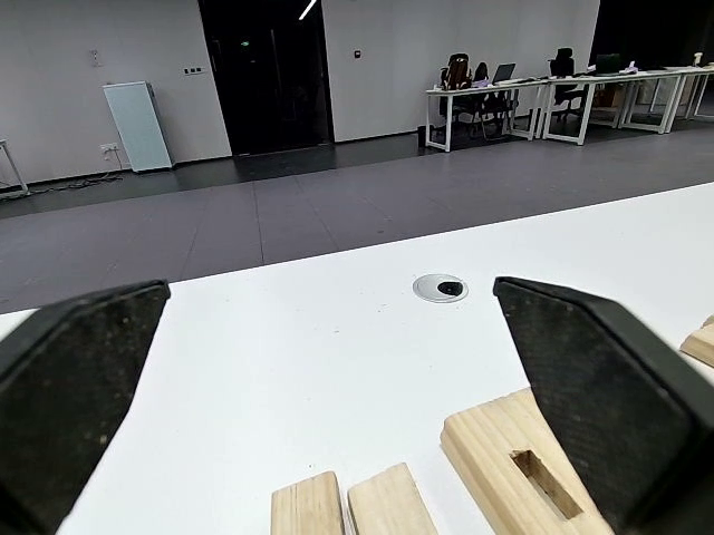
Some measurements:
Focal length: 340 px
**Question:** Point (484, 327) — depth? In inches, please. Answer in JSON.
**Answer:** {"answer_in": 13.4}

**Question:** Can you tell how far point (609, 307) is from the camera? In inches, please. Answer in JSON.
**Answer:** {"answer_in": 2.5}

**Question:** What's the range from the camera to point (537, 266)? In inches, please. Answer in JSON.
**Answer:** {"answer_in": 17.5}

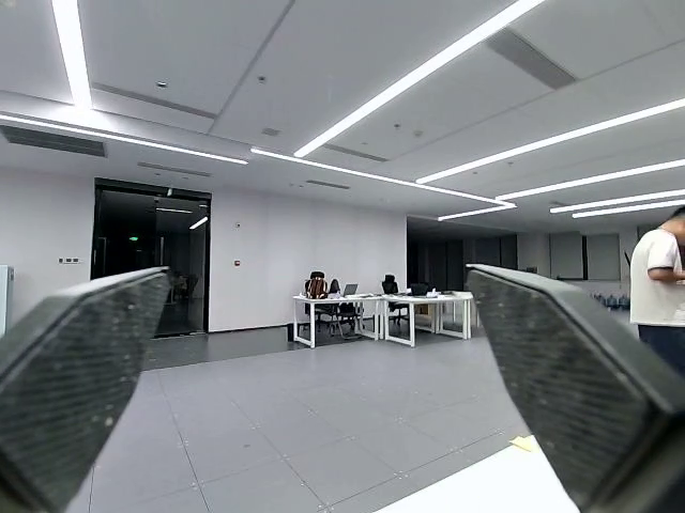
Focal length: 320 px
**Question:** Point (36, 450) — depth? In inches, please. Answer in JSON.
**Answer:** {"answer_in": 2.6}

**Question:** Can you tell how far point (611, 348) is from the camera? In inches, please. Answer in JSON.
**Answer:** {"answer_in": 2.5}

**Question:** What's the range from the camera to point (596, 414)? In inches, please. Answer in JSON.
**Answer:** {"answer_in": 2.6}

